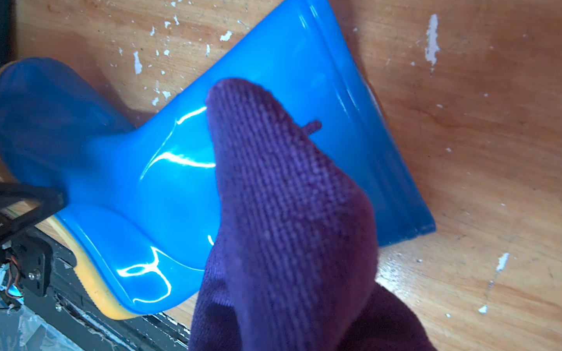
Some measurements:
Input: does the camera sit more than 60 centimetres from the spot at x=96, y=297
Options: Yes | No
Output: No
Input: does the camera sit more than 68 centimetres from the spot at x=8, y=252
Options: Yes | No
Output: No
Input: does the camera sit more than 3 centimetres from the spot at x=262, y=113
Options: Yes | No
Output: Yes
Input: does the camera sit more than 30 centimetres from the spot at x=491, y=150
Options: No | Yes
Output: No
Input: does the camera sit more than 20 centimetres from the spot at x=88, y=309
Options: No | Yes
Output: Yes
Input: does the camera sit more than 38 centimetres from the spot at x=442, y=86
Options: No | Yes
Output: No
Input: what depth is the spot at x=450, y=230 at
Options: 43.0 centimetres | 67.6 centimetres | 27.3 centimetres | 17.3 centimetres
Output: 17.3 centimetres
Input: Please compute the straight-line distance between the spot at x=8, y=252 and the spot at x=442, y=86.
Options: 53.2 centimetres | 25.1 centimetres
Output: 53.2 centimetres
